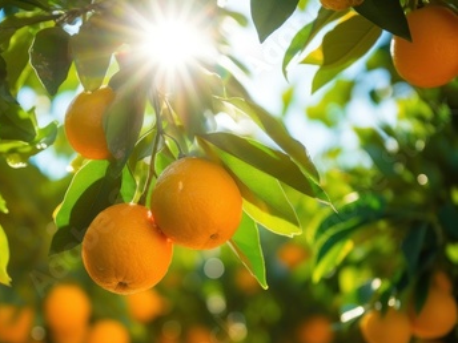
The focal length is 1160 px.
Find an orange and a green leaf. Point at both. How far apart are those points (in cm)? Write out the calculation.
Orange: pixel (196, 204), depth ≈ 90.6 cm
Green leaf: pixel (262, 160), depth ≈ 93.7 cm
Difference in the image plane ≈ 6.6 cm
Depth difference = 93.7 - 90.6 = 3.1 cm
Distance = √(difference in the image plane² + depth difference²) = √(6.6² + 3.1²) = 7.3 cm
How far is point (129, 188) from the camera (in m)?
1.021
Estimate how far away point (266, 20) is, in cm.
92.1
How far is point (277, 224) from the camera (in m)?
0.974
